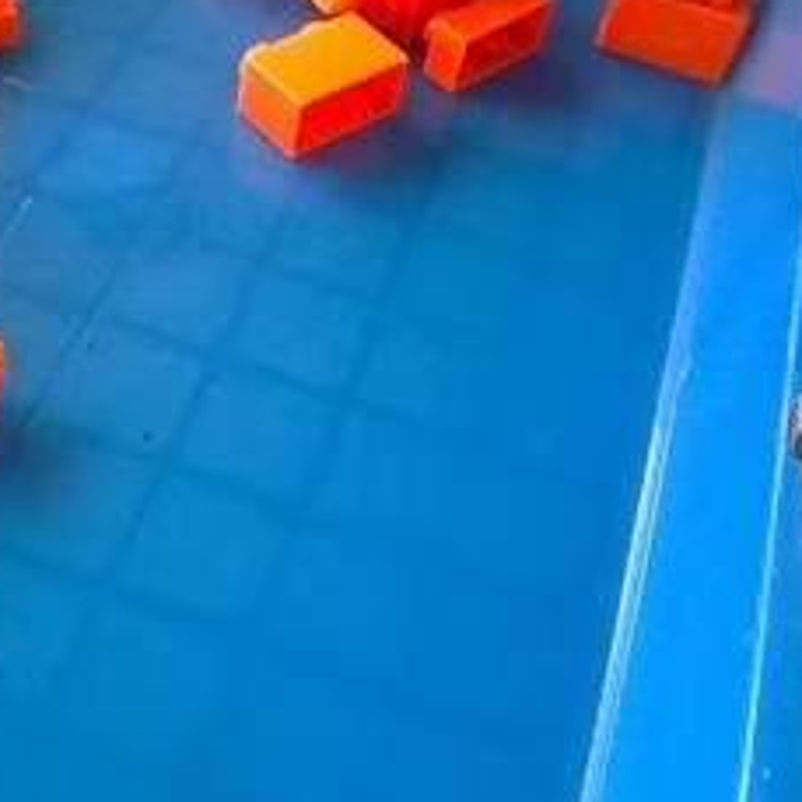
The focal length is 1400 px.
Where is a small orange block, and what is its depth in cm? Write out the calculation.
Pixel: (323, 82)
Endpoints: (245, 115), (396, 48)
Apparent size = √((396 − 245)² + (115 − 48)²) = 165 px
Real size ≈ 3.3 cm
Distance = focal length × real size / apparent size = 1400 × 3.3 / 165 = 28.0 cm
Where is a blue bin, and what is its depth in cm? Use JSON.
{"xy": [334, 730], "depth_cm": 20.1}
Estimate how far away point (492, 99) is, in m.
0.297
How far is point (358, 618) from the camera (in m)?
0.214
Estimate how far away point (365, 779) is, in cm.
19.7
